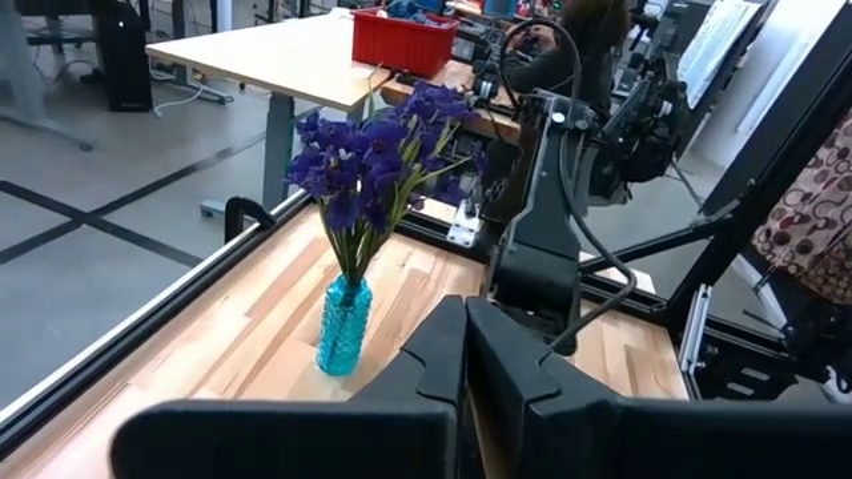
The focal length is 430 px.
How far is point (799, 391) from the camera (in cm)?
77.7
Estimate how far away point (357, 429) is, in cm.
3.4
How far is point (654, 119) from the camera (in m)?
1.633
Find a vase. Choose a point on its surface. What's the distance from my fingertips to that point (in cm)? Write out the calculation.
Where the fingertips would meet: at (468, 318), depth ≈ 11.0 cm
Vase: at (342, 326), depth ≈ 51.1 cm
Ahead = object depth - fingertip depth = 51.1 - 11.0 = 40.1 cm
Right of the fingertips ≈ -11.2 cm
Down from the fingertips ≈ 8.0 cm
Total distance = sqrt(ahead^2 + right^2 + down^2) = sqrt(40.1^2 + (-11.2)^2 + 8.0^2) = 42.4 cm
